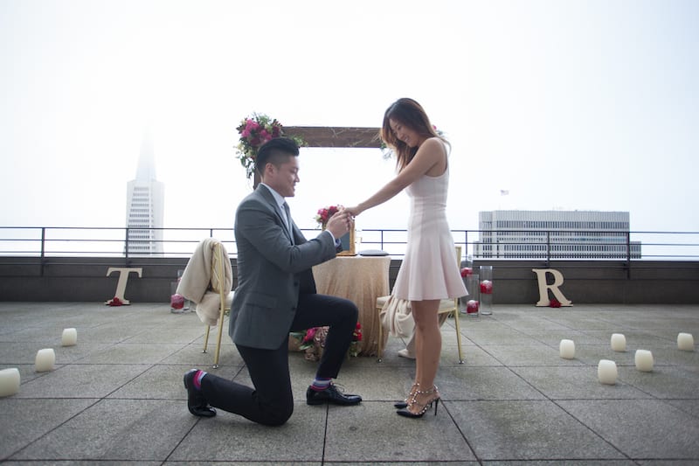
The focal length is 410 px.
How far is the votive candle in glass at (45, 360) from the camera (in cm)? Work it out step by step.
Edge pixels: (45, 348), (45, 371)
Actual size ≈ 15.9 cm
Size in pixels = 371 - 348 = 23 px
Depth = focal length × actual size / size in pixels = 410 × 15.9 / 23 = 283.4 cm
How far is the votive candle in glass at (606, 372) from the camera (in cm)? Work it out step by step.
Edge pixels: (607, 359), (607, 384)
Actual size ≈ 15.7 cm
Size in pixels = 384 - 359 = 25 px
Depth = focal length × actual size / size in pixels = 410 × 15.7 / 25 = 257.5 cm
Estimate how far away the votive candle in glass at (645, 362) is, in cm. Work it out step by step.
Edge pixels: (644, 349), (644, 371)
Actual size ≈ 15.4 cm
Size in pixels = 371 - 349 = 22 px
Depth = focal length × actual size / size in pixels = 410 × 15.4 / 22 = 287.0 cm
